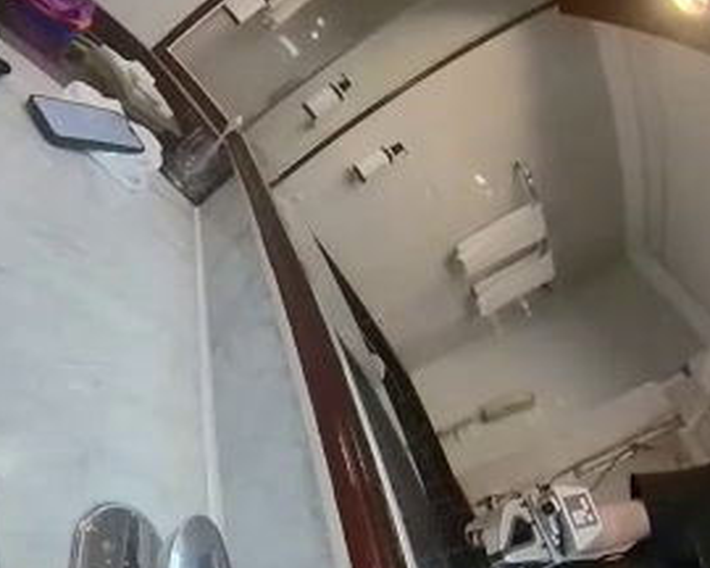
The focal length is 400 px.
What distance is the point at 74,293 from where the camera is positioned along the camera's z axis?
26.8 cm

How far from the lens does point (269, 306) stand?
15.80 inches

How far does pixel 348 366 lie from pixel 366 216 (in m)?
1.218

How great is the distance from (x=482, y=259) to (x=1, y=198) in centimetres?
158.1

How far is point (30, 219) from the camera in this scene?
0.272m

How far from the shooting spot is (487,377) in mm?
1803

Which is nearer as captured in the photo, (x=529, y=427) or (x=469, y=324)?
(x=529, y=427)

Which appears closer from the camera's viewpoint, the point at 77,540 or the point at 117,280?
the point at 77,540

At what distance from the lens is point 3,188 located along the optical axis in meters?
0.264

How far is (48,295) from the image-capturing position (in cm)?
23.7

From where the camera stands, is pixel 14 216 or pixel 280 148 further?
pixel 280 148

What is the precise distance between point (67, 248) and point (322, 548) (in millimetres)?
317

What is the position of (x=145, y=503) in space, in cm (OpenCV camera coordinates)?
(-12.6, 13.3, 19.7)

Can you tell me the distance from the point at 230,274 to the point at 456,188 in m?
1.185

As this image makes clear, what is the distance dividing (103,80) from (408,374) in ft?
5.485

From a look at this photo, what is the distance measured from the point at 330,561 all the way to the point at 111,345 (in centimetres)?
22.7

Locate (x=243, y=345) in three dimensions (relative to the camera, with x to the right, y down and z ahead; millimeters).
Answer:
(-106, 57, 380)

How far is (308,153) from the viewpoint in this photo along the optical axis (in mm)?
1348

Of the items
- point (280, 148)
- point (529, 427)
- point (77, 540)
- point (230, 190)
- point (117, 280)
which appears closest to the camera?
point (77, 540)

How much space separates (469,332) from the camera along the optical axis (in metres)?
1.893

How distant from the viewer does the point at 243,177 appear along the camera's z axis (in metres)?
0.686

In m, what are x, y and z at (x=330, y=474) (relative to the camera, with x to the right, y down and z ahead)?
(-0.010, 0.118, 0.237)

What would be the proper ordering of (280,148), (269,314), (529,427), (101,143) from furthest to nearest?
(529,427) → (280,148) → (101,143) → (269,314)
